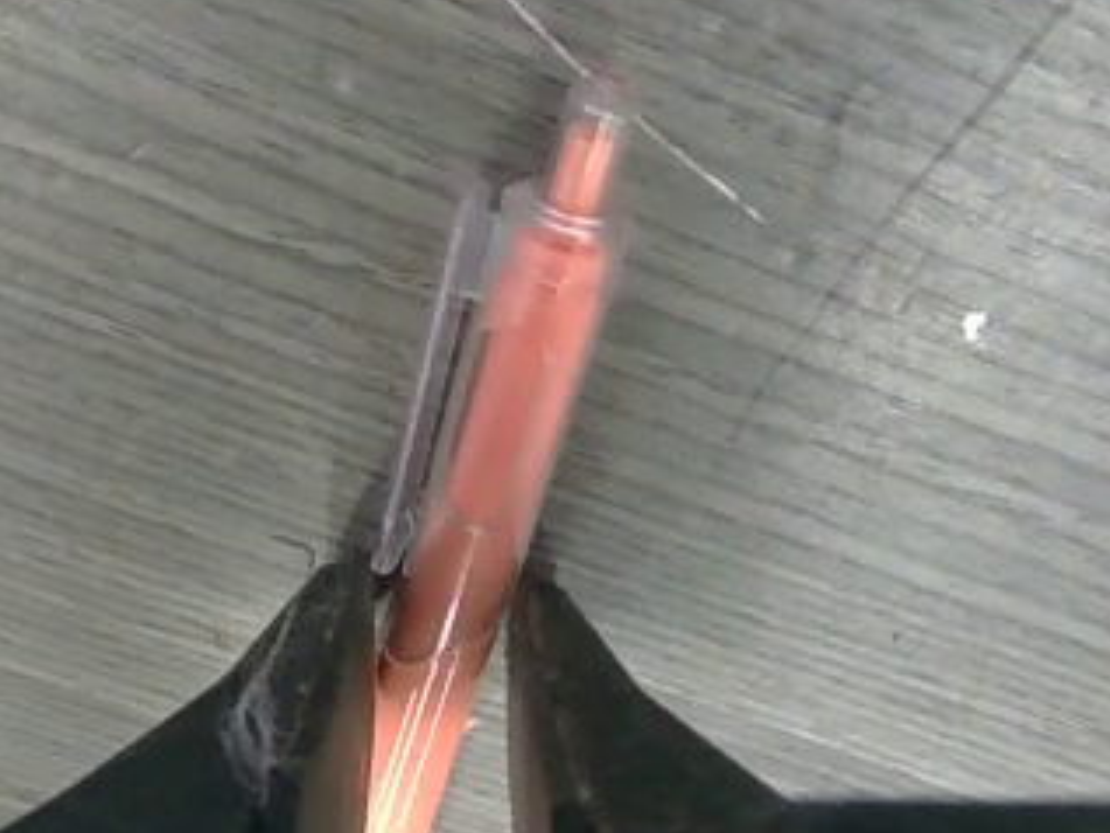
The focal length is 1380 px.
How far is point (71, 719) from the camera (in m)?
0.17
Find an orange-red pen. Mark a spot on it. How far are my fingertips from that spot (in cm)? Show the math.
Where the fingertips would meet: pixel (426, 586), depth ≈ 14.9 cm
Orange-red pen: pixel (558, 246), depth ≈ 12.2 cm
Forward = object depth - fingertip depth = 12.2 - 14.9 = -2.7 cm
Right of the fingertips ≈ 1.2 cm
Down from the fingertips ≈ -3.3 cm
Straight-line distance = sqrt(forward^2 + right^2 + down^2) = sqrt((-2.7)^2 + 1.2^2 + (-3.3)^2) = 4.4 cm
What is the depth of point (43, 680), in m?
0.16
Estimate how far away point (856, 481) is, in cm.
13.8
